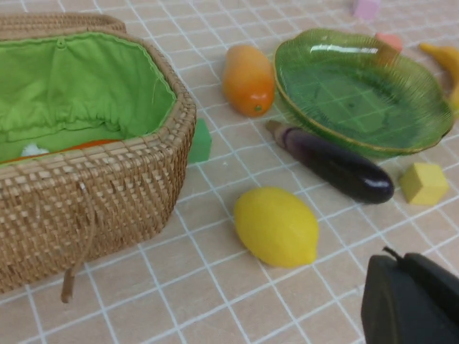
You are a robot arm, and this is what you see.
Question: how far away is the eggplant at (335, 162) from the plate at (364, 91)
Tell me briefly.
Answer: Close to 23.9 cm.

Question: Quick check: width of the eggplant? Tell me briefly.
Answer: About 4.0 cm across.

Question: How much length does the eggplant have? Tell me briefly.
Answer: 17.2 cm or so.

